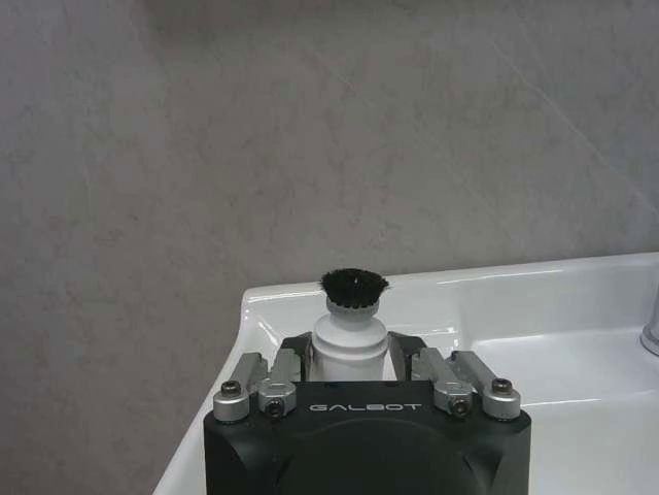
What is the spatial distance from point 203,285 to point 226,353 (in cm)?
8.4

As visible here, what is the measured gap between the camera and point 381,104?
14.53 inches

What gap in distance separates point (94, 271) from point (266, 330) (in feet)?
0.68

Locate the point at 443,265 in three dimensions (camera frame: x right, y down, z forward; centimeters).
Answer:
(11.4, 1.3, 41.2)

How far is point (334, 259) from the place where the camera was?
41.5cm

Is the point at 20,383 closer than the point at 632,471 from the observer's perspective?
No

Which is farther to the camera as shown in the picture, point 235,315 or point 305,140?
point 235,315

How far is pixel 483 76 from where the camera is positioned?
35.8 centimetres

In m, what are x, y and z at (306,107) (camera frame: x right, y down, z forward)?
(-0.023, -0.134, 0.372)

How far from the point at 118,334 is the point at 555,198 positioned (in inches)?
19.02

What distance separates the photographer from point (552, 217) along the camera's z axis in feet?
1.29

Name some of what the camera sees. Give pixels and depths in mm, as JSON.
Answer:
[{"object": "white bottle", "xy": [350, 345], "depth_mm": 191}]

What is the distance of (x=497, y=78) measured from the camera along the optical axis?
358 millimetres

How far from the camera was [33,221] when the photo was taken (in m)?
0.42

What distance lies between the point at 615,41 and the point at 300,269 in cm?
35.0

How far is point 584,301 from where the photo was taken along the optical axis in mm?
386

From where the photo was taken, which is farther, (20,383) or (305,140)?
(20,383)

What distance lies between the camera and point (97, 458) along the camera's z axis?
0.51m
